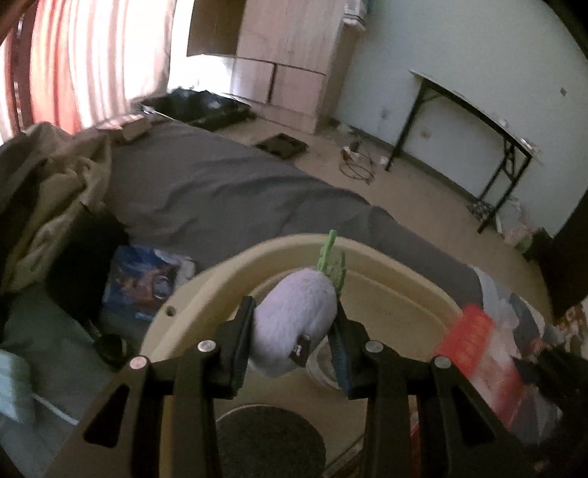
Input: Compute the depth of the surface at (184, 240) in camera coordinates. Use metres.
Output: about 0.199 metres
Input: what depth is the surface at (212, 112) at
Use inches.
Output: about 49.4 inches
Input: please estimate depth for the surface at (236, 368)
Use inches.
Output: about 2.8 inches
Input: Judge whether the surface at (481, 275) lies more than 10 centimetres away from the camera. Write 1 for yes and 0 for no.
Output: 1
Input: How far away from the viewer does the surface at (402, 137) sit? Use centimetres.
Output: about 127.3 centimetres
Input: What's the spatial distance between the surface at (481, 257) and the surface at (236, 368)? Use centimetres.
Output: about 158.3 centimetres
